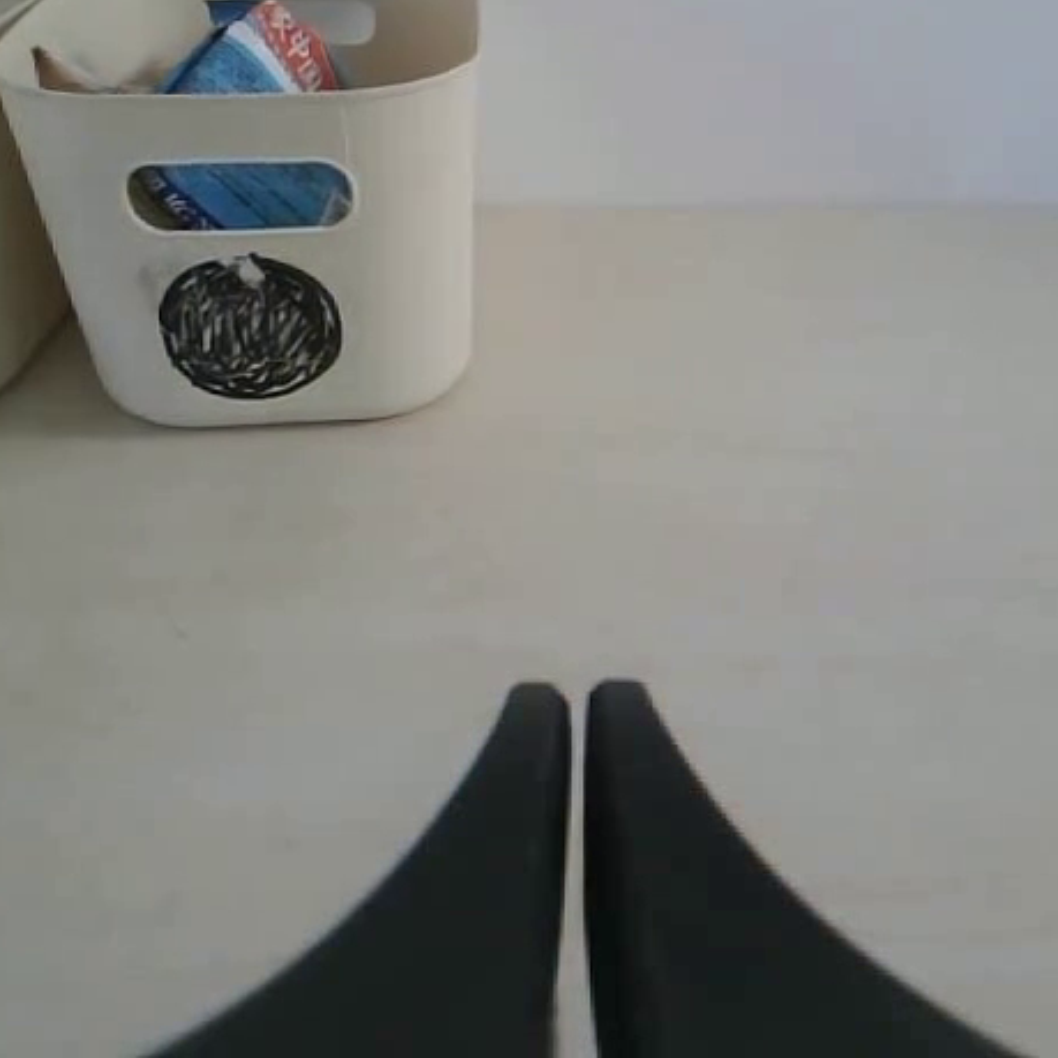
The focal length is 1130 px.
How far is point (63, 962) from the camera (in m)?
0.282
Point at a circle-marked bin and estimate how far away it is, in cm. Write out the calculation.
Location: (349, 319)
Endpoints: (35, 189), (471, 189)
Size in the image = 471 - 35 = 436 px
Actual size ~ 15.6 cm
Distance = focal length * actual size / size in the image = 1130 * 15.6 / 436 = 40.4 cm
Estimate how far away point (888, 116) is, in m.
0.633
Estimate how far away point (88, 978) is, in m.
0.278
